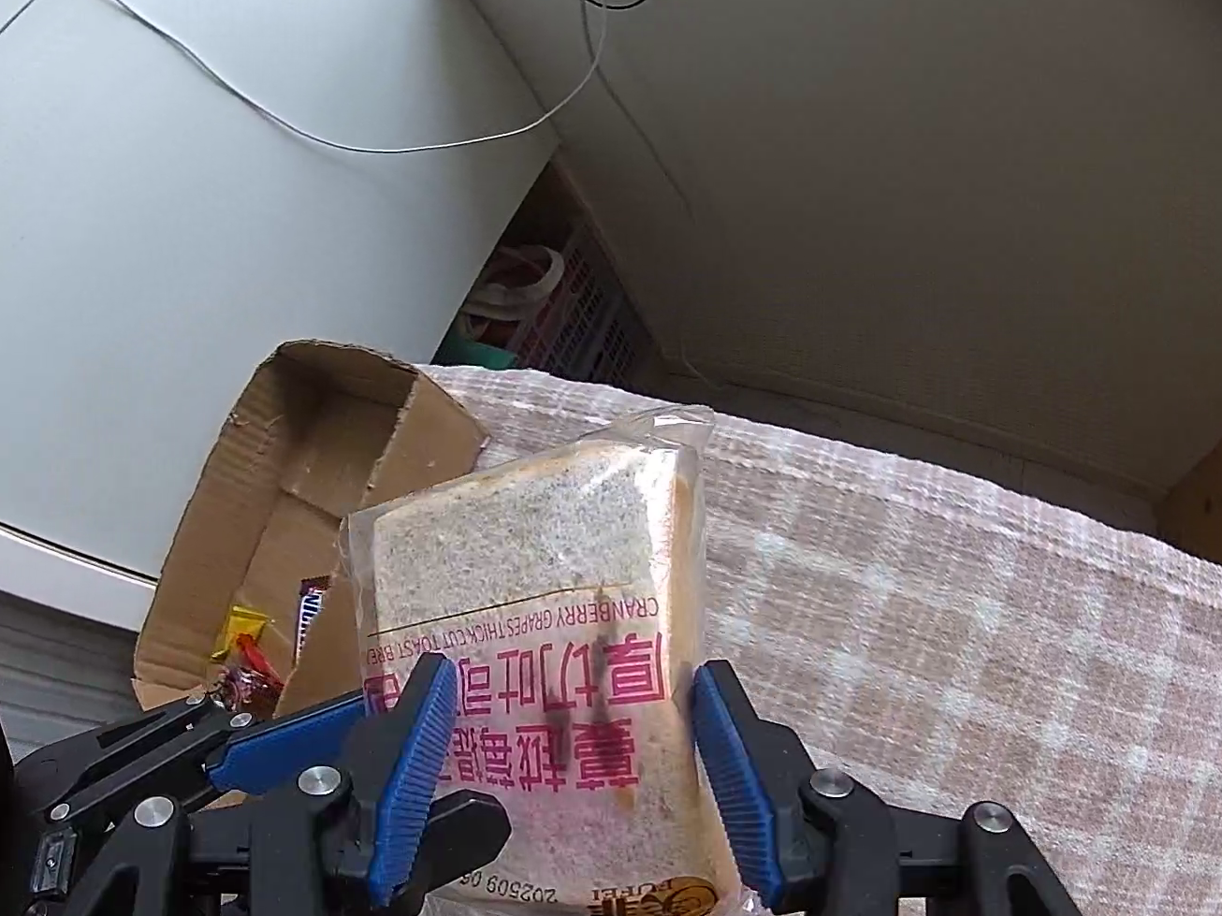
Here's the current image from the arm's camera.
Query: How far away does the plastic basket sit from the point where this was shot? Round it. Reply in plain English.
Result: The estimated depth of the plastic basket from the camera is 32 in.
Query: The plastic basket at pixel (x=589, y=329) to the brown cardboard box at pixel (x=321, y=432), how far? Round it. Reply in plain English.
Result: The actual distance between the plastic basket at pixel (x=589, y=329) and the brown cardboard box at pixel (x=321, y=432) is close to 21 in.
